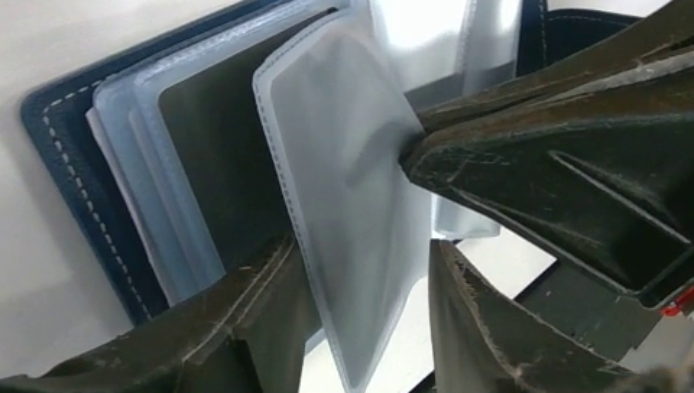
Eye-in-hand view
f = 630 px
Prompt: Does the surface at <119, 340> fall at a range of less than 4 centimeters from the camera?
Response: no

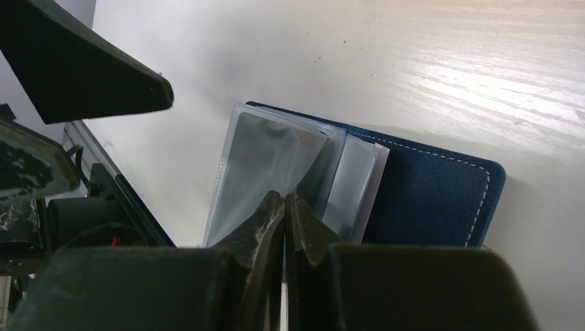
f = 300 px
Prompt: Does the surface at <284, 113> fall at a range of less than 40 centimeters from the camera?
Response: yes

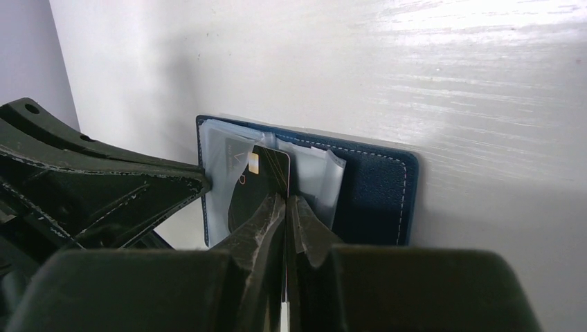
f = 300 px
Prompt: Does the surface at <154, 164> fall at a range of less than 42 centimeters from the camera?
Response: yes

